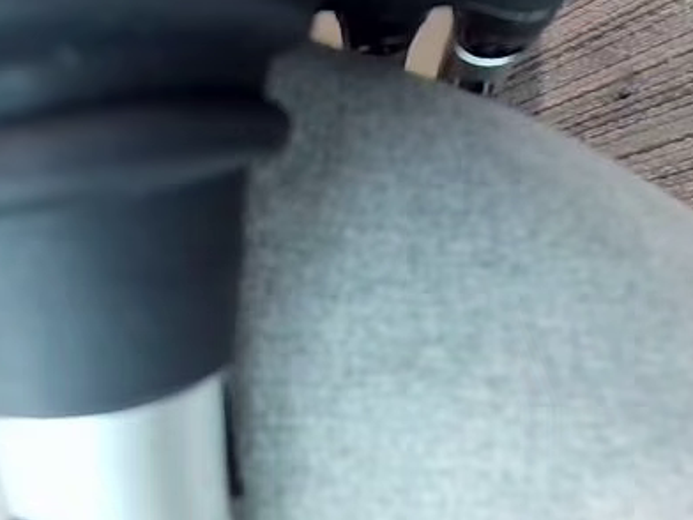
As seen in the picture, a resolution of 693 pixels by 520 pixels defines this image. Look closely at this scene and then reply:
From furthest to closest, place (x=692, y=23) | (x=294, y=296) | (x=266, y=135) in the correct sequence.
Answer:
(x=692, y=23) > (x=294, y=296) > (x=266, y=135)

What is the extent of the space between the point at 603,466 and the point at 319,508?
37mm

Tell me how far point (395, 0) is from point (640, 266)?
58 mm

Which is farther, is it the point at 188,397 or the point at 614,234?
the point at 614,234

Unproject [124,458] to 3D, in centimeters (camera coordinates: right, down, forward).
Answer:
(-2.2, 2.0, 5.0)

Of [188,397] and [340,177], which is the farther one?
[340,177]

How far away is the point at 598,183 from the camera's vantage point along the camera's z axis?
0.09 m

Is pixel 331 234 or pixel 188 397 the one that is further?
pixel 331 234

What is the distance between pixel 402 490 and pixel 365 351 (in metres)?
0.02

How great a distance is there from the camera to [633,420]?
7.5cm

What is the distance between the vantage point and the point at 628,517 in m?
0.07

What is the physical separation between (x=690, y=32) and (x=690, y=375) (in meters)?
0.61

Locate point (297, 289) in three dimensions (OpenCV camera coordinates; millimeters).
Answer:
(-7, 4, 73)

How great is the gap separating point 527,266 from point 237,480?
0.164 feet

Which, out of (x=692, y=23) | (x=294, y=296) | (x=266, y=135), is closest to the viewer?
(x=266, y=135)

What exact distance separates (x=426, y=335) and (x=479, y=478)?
0.02 m

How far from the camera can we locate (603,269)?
3.27 inches

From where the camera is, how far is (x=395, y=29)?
0.10m

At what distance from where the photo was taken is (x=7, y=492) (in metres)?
0.05

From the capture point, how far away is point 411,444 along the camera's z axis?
0.218 feet

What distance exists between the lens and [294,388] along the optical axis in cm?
6.8

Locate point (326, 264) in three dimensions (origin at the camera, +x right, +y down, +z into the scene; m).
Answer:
(-0.003, 0.001, 0.075)

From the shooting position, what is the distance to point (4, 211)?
0.04 meters
